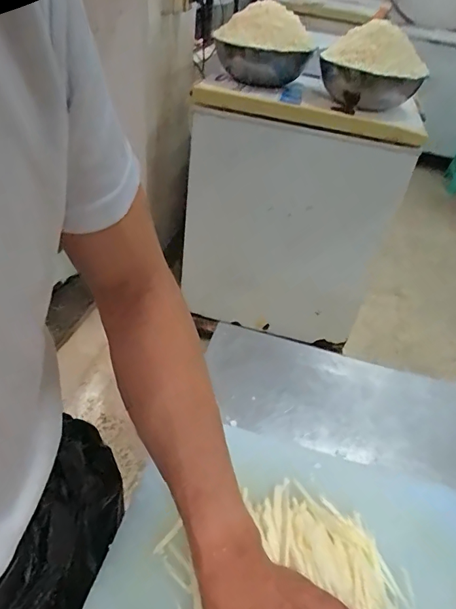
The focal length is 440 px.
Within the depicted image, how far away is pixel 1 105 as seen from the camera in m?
0.200

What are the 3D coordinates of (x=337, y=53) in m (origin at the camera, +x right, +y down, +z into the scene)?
(0.303, -0.692, 1.220)

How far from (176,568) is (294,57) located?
51.26 inches

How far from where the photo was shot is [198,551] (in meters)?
0.323

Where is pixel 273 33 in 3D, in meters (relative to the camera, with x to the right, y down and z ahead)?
(0.126, -0.748, 1.222)

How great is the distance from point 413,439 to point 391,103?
1089 mm

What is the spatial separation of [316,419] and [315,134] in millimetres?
1012

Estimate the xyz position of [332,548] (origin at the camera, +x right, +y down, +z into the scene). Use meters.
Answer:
(0.091, 0.212, 0.387)

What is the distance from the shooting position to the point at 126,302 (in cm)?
36.5

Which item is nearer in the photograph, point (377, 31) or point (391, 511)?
point (391, 511)

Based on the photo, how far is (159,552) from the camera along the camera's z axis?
39.3 cm

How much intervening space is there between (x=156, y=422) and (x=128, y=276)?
12.1cm

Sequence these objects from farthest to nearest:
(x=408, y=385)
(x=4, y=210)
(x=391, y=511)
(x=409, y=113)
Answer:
1. (x=409, y=113)
2. (x=408, y=385)
3. (x=391, y=511)
4. (x=4, y=210)

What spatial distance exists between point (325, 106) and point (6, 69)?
4.070 feet

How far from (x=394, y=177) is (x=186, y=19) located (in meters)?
0.926

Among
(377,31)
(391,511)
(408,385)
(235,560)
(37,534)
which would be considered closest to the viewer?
(235,560)

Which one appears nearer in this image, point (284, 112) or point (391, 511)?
point (391, 511)

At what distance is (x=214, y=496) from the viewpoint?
1.109 ft

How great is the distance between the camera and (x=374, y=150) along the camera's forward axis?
49.37 inches

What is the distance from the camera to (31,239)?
24.2 centimetres

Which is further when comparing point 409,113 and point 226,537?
point 409,113

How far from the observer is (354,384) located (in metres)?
0.621

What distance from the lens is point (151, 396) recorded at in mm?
367
